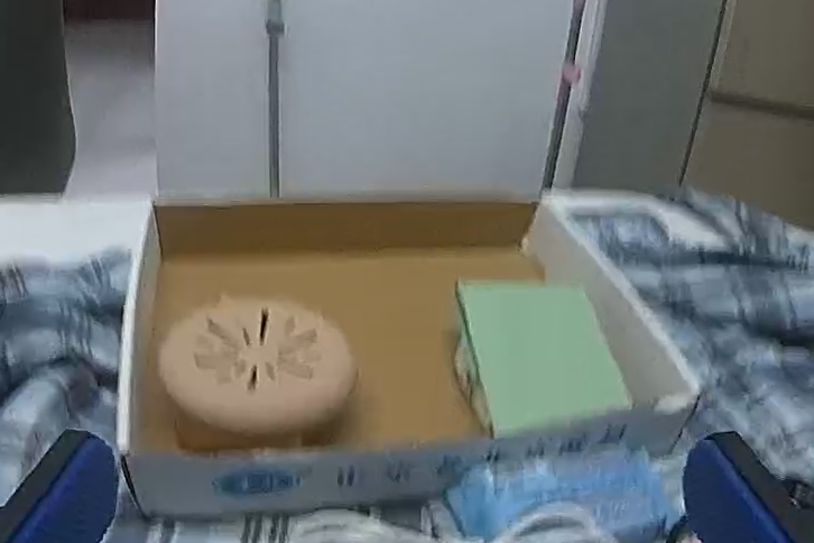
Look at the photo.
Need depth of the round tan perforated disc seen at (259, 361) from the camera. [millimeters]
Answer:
275
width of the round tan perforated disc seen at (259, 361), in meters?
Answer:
0.081
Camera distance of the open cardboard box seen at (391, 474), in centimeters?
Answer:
25.2
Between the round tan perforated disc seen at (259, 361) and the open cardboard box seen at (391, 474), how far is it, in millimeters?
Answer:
71
